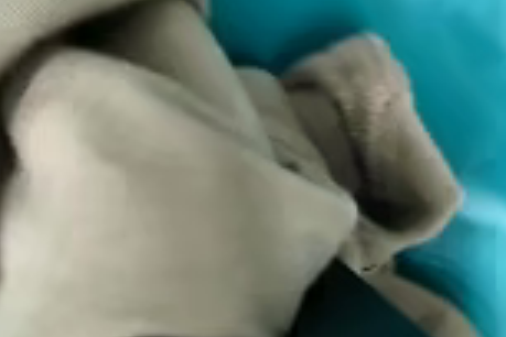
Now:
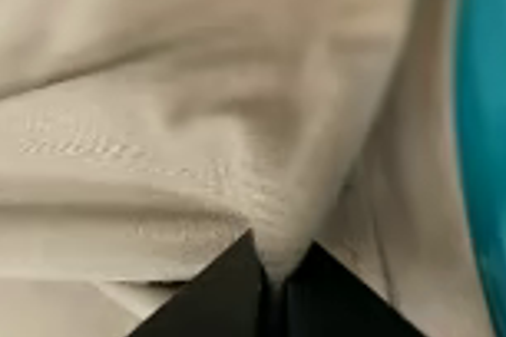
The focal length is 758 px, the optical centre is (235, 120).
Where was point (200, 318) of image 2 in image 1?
on the gripper
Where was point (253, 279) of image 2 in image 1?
on the gripper
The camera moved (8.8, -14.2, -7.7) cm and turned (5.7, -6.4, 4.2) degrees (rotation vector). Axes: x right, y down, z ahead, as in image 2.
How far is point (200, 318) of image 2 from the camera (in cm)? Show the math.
Same point in image 1: it moves with the camera, so can't triangulate
Estimated depth ~ 13.9 cm
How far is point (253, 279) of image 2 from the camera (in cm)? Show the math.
Same point in image 1: it moves with the camera, so can't triangulate
Estimated depth ~ 15.8 cm
